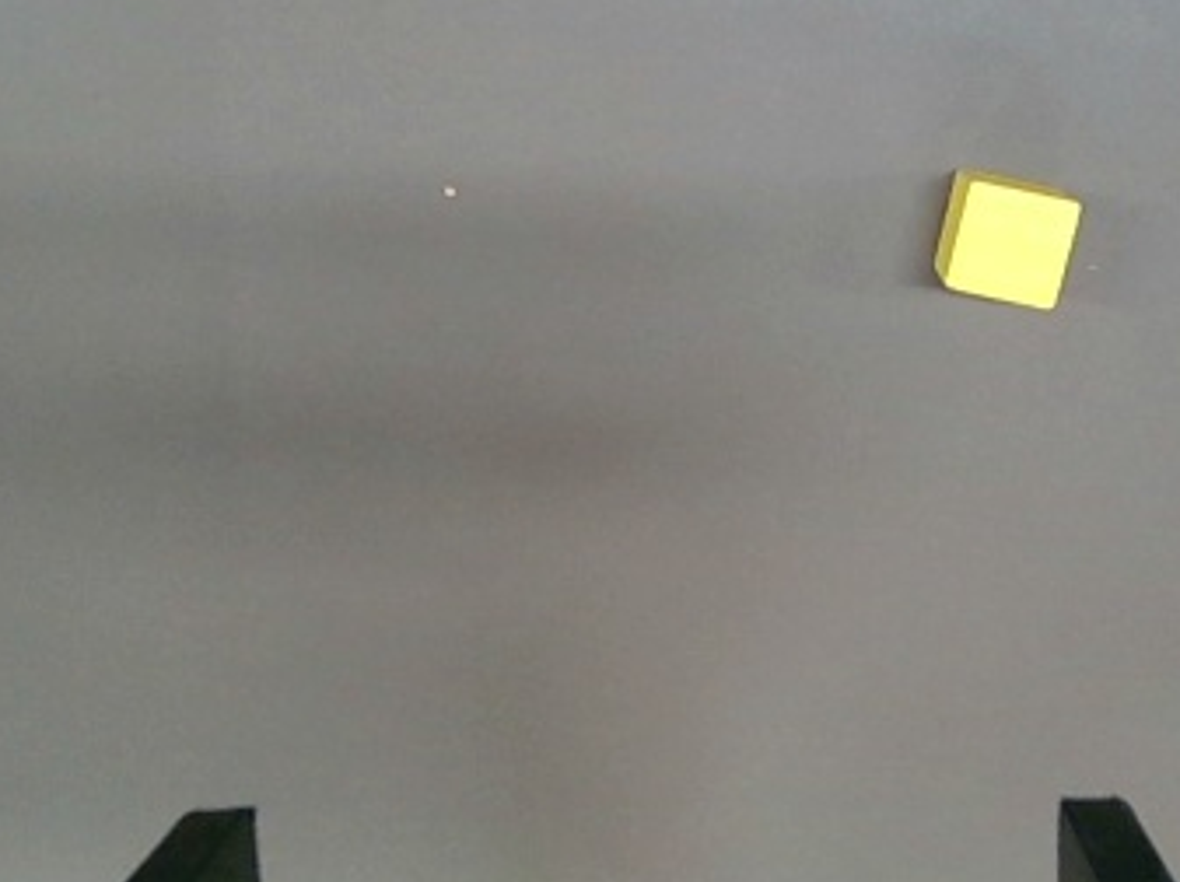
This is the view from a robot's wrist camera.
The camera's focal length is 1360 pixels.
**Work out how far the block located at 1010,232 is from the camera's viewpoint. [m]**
0.590 metres

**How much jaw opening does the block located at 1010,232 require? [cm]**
5.6 centimetres

